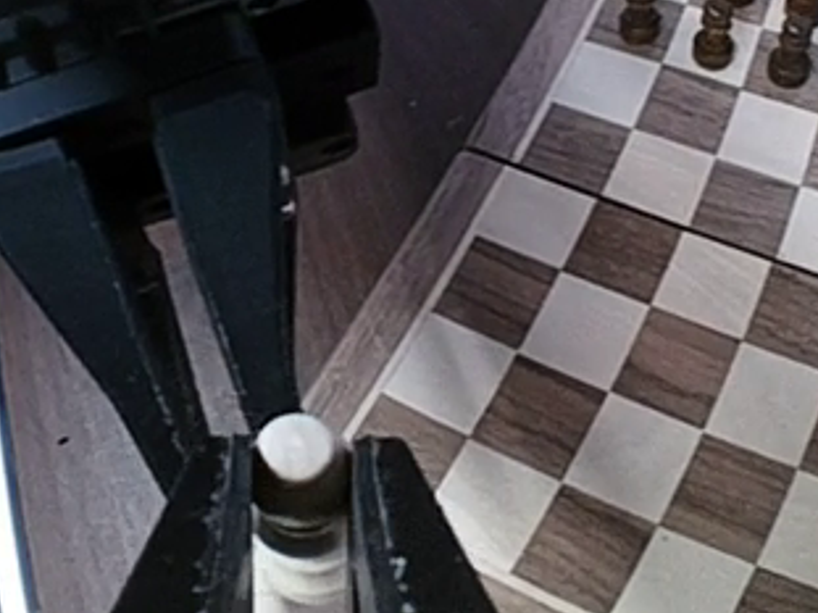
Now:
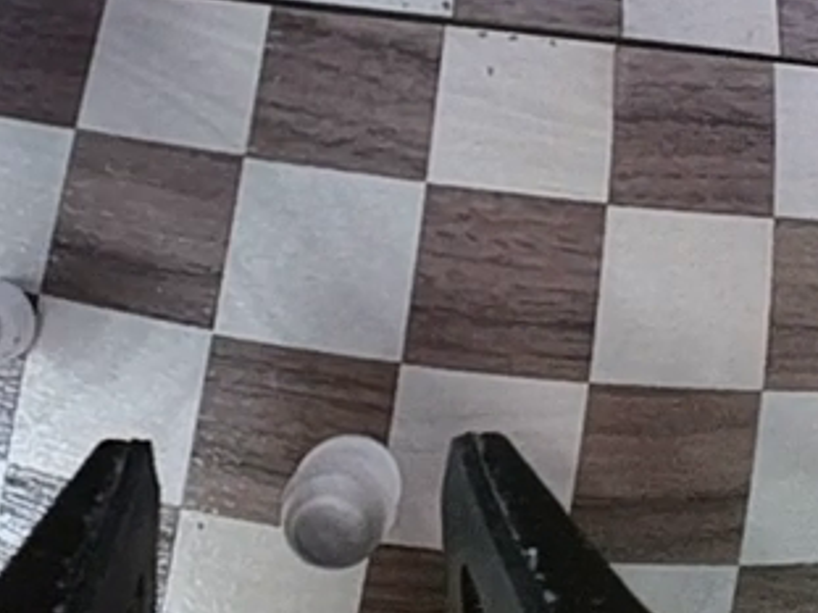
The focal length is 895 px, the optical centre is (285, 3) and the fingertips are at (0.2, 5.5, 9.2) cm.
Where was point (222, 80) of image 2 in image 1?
[738, 297]
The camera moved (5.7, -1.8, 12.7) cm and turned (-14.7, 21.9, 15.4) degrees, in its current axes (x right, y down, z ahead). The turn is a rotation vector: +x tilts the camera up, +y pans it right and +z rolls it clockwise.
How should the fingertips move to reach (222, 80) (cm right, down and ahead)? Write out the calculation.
In image 1: (738, 297)
Lens distortion: too large to triangulate
Depth ≈ 15.4 cm
Right of the camera = (x - centre x) · depth / focal length = (222 - 285) · 15.4 / 895 = -1.1 cm
Down from the camera = (y - centre y) · depth / focal length = (80 - 3) · 15.4 / 895 = 1.3 cm
Offset = (right, down, depth) - fingertips = (-1.1, 1.3, 15.4) - (0.2, 5.5, 9.2) = (-1.3, -4.2, 6.2) cm
Would closing now pinch that exact spot? no
